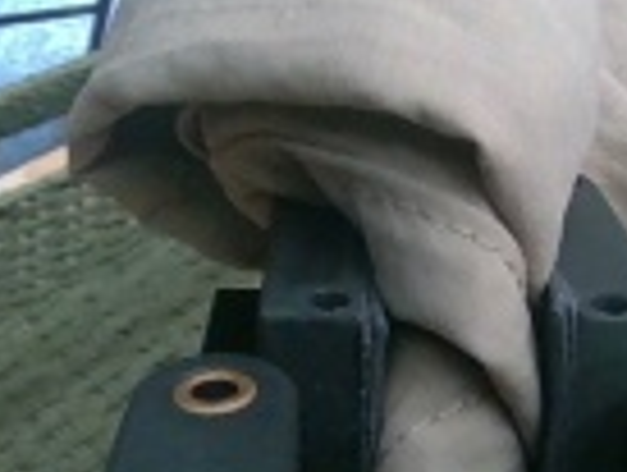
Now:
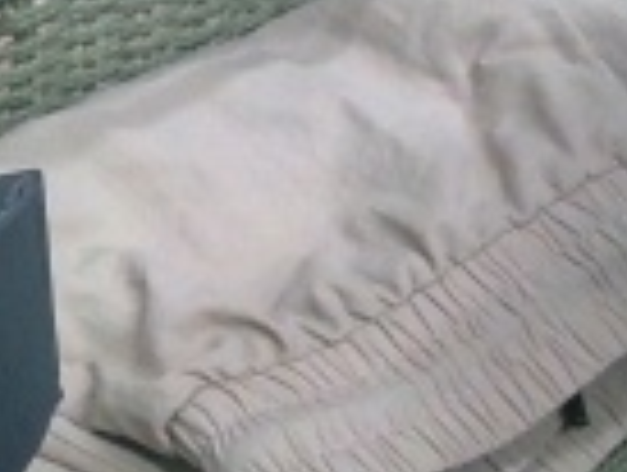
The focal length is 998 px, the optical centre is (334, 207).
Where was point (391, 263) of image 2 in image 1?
hidden
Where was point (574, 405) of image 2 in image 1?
out of view
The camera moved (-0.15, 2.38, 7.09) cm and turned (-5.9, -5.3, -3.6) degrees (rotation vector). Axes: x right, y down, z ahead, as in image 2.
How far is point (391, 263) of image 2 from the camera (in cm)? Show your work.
Same point in image 1: hidden, so can't triangulate
Estimated depth ≈ 28.0 cm
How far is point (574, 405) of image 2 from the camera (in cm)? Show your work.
Same point in image 1: out of view, so can't triangulate
Estimated depth ≈ 26.4 cm
